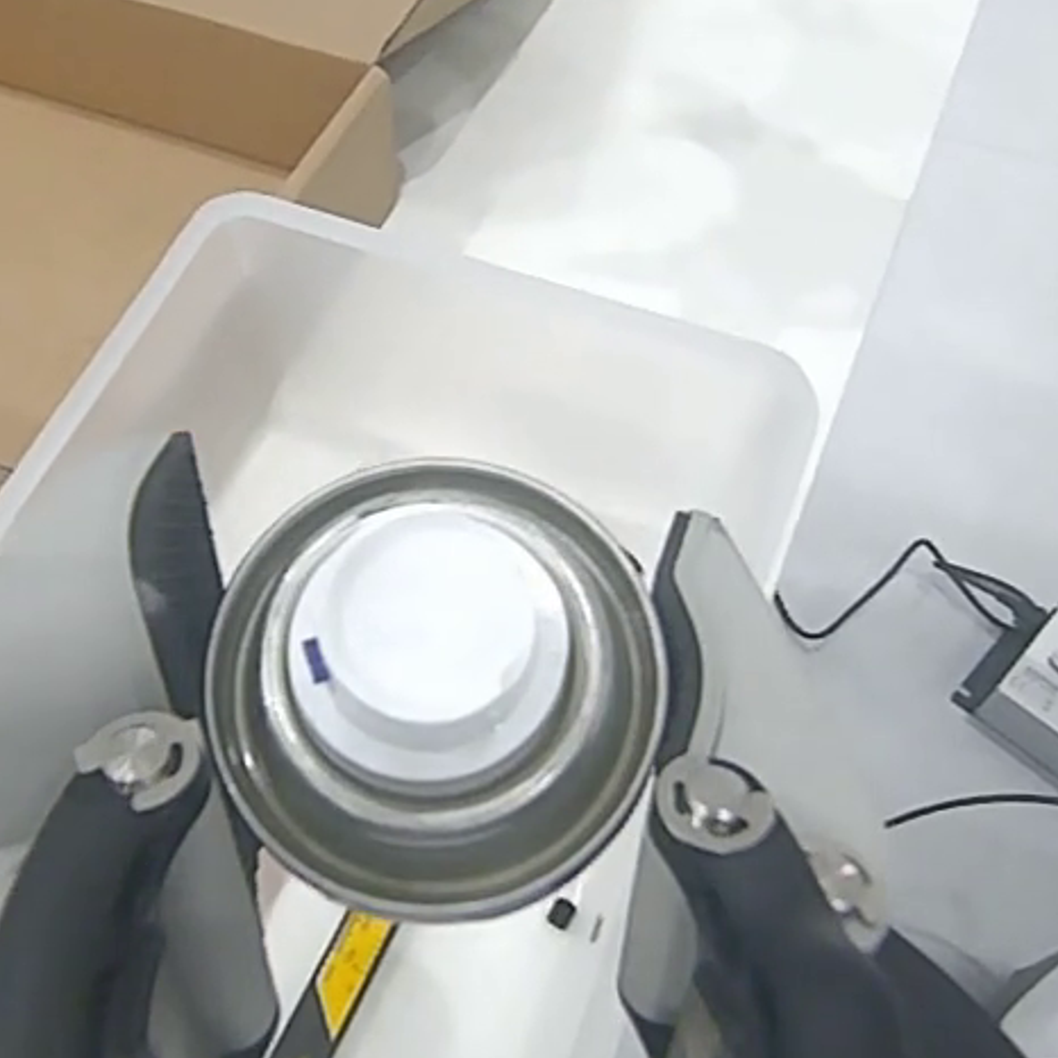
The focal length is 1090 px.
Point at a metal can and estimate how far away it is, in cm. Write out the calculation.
Pixel: (439, 670)
Endpoints: (205, 691), (661, 691)
Apparent size = 661 - 205 = 456 px
Real size: about 4.6 cm
Depth = focal length * real size / apparent size = 1090 * 4.6 / 456 = 11.0 cm
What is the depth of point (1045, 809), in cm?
106.9
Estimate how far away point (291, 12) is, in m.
0.444
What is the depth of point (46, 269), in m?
0.461
